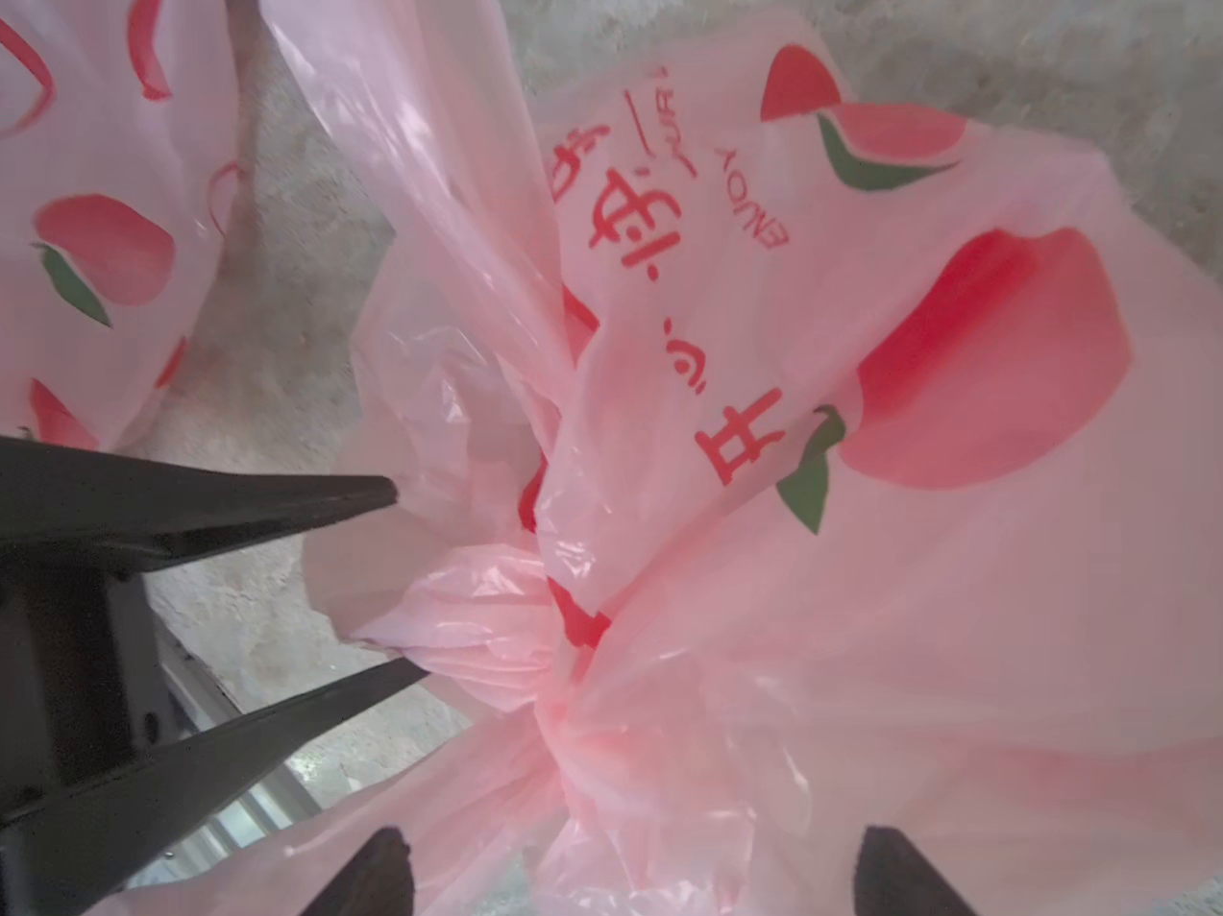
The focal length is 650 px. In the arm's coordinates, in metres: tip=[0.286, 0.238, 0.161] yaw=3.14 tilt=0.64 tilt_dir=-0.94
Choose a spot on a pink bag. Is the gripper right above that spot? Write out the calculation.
Pink bag: pixel (10, 18)
Spot straight below the gripper: (805, 652)
Offset right in the picture ~ -0.343 m
Offset up in the picture ~ 0.258 m
Picture right, in the arm's axes = (cos(yaw), sin(yaw)) = (cos(3.14), sin(3.14)) = (-1.000, 0.002)
Picture up, in the arm's axes = (-sin(yaw), cos(yaw)) = (-0.002, -1.000)
Move = offset right * picture right + offset up * picture up = -0.343 * (-1.000, 0.002) + 0.258 * (-0.002, -1.000) = (0.342, -0.259) m
Target = tip + move = (0.286, 0.238) + (0.342, -0.259) = (0.628, -0.021) m
Length of the move = sqrt(0.342**2 + (-0.259)**2) = 0.429 m
Lined up (within 0.02 m)? 0.429 >= 0.02, so no
